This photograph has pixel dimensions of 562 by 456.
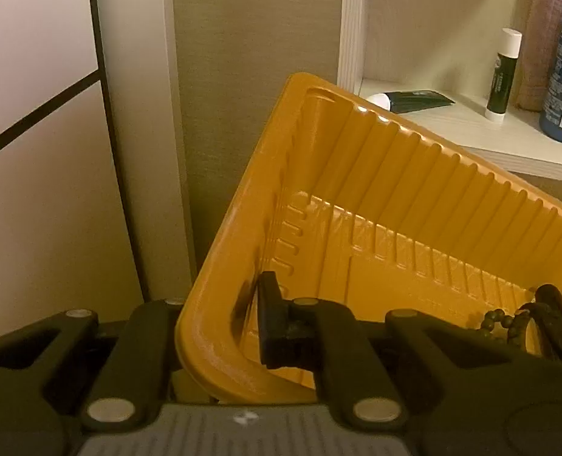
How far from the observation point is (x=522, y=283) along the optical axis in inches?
11.94

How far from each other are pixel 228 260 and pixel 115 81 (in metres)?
0.312

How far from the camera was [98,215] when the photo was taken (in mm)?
410

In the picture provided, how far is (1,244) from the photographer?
0.286 metres

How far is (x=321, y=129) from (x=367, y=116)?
29 millimetres

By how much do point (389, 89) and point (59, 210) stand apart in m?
0.291

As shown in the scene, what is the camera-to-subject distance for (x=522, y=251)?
293 mm

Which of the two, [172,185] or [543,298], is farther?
[172,185]

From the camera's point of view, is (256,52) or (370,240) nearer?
(370,240)

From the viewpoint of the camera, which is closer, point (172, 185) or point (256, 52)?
point (256, 52)

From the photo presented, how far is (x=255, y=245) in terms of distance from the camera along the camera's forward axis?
14.1cm

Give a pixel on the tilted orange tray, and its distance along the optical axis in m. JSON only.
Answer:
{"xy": [427, 211], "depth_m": 0.286}

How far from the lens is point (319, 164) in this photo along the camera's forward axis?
0.901ft

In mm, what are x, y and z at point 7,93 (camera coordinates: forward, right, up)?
(259, -186, 88)

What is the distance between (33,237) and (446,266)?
1.008 ft

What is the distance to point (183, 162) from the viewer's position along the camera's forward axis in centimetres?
43.3

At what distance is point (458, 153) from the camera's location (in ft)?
0.876

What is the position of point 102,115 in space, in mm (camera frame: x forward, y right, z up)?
(377, -160, 99)
